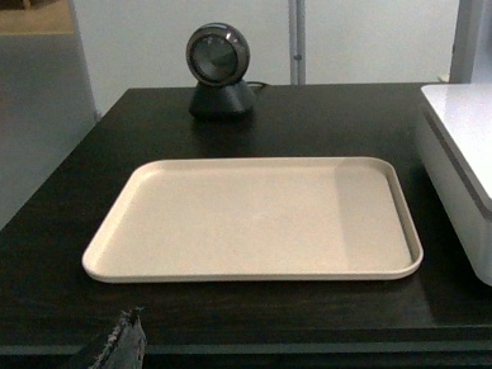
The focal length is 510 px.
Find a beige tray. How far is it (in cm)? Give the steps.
Pixel: (199, 218)
Edges: (104, 221), (409, 218)
Apparent span = sqrt((409 - 104)**2 + (221 - 218)**2) = 305 px
Real span ~ 30.1 cm
Depth = focal length * real span / apparent span = 510 * 30.1 / 305 = 50.3 cm
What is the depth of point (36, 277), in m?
0.452
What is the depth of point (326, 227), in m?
0.504
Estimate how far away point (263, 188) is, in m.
0.577
